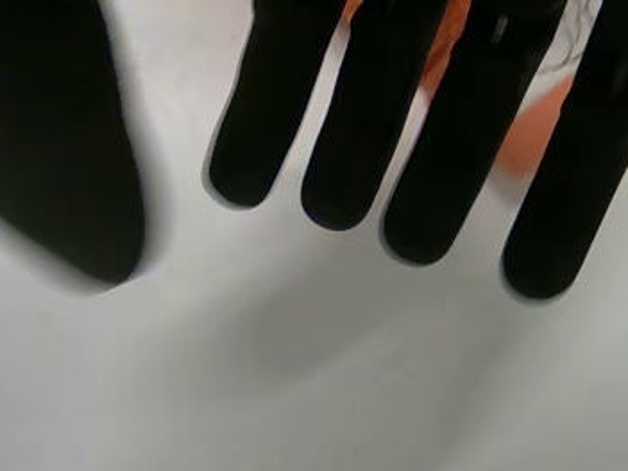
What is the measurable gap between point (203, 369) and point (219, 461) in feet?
0.091

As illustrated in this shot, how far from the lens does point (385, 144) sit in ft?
0.502

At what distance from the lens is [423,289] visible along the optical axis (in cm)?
23.2

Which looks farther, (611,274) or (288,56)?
(611,274)

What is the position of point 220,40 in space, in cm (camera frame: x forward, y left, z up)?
(26.7, 3.4, 7.1)

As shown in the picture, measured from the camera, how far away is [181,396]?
0.207 metres

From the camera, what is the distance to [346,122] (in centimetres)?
15.2

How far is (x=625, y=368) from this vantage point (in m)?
0.233

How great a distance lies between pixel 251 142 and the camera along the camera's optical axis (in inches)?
5.91

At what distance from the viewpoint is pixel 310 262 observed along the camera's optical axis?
230mm

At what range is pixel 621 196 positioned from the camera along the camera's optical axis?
0.263 meters

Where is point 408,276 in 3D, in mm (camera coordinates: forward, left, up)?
(234, -31, -14)

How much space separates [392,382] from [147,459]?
7.8cm

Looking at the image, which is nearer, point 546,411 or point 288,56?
point 288,56

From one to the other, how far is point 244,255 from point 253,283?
0.010 meters

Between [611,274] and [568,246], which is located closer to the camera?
[568,246]

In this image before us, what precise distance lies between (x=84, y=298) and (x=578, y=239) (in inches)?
5.80

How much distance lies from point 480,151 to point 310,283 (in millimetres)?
95

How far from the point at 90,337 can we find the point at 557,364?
149 millimetres

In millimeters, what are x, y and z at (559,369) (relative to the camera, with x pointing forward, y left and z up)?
(229, -81, -44)

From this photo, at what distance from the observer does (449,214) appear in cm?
14.7
